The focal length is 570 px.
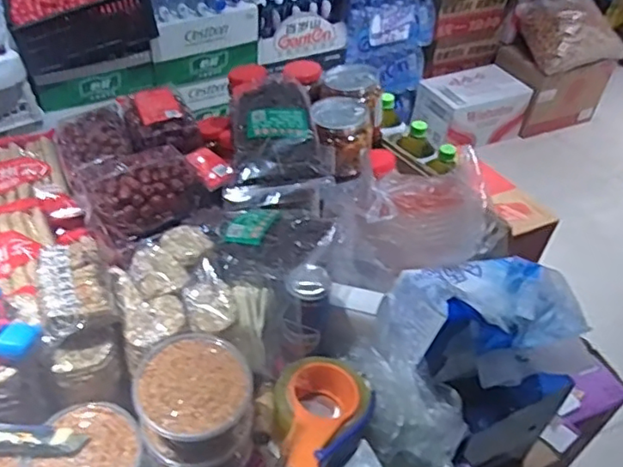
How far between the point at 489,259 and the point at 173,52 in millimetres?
1348

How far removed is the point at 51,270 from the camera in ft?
1.854

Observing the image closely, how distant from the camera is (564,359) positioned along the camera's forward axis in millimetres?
847

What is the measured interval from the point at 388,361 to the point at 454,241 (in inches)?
7.87

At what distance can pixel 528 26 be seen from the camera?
2.512 meters

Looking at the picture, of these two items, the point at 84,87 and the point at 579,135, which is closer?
the point at 84,87

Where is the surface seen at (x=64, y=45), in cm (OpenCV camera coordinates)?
(-74.8, -57.2, 161.9)

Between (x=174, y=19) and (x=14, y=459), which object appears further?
(x=174, y=19)

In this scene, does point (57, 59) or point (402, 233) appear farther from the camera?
point (57, 59)

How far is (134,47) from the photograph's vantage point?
1.766m

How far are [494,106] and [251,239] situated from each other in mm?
1957

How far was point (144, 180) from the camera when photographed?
2.626ft

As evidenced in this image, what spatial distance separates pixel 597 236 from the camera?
2.407m

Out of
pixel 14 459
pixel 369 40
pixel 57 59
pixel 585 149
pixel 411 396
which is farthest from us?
pixel 585 149

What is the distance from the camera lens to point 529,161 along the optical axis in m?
2.550

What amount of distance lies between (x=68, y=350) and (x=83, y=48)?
1377mm

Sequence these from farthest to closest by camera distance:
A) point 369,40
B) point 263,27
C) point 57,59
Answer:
point 369,40 → point 263,27 → point 57,59

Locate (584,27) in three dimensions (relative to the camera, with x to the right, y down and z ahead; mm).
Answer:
(1022, -788, 2343)

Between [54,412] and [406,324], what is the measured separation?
0.454 m

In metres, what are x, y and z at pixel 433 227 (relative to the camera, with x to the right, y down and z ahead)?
(0.162, -0.010, 0.821)

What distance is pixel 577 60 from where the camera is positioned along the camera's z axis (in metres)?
2.340

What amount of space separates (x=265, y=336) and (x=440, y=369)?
0.256 meters

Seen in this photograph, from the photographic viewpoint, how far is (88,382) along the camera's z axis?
574 millimetres
